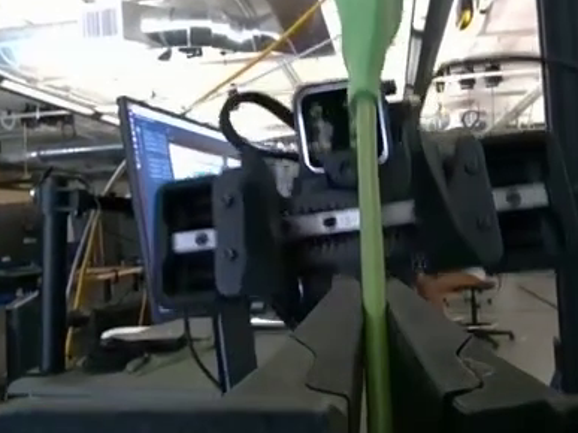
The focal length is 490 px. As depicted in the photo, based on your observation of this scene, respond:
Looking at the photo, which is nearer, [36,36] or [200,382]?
[200,382]

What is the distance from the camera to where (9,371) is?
2.21m

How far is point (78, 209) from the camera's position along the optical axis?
1.02m

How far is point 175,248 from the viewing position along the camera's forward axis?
22.2 cm

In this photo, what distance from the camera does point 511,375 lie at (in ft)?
0.20

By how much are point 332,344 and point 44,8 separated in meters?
4.74

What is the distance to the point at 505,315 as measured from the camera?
4.85m

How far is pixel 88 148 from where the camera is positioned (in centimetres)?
582.7

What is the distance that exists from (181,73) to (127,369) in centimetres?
434.8

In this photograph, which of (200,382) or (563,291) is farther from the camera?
(200,382)

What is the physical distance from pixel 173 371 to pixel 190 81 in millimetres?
4555

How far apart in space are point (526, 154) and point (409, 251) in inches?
2.65

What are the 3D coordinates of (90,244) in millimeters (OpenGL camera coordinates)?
(-440, -62, -1109)

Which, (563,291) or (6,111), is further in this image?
(6,111)

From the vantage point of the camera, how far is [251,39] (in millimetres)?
4059

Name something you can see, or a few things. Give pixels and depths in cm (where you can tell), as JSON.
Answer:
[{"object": "green stem", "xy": [366, 238]}, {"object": "tulip stem", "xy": [371, 297], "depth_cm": 9.1}]

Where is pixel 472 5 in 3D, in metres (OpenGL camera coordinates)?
(1.491, 1.713, -3.793)

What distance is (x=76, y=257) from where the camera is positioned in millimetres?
1075
